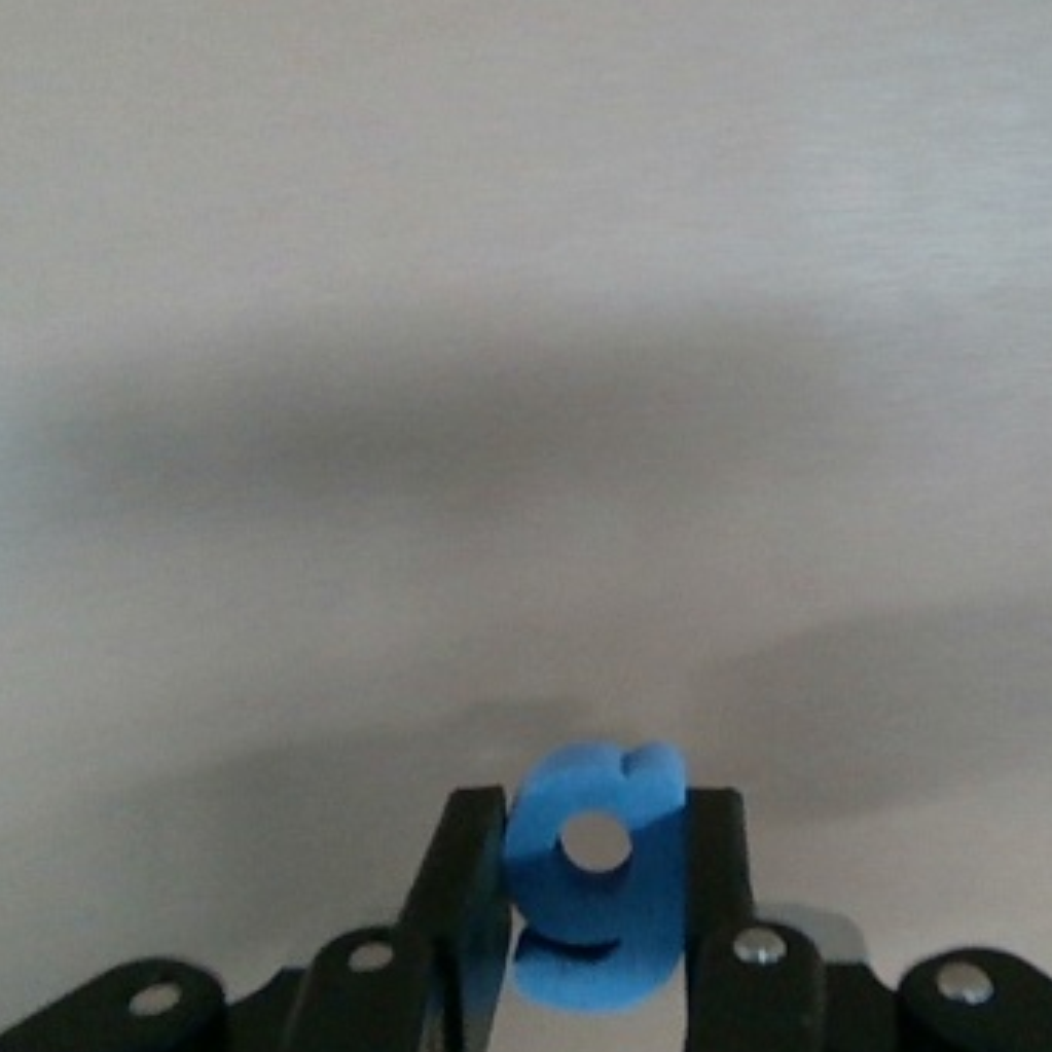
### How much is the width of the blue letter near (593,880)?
That'd be about 2.2 cm.

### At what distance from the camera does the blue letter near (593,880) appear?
That's 14.3 cm.

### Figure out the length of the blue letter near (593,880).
About 3.2 cm, I think.

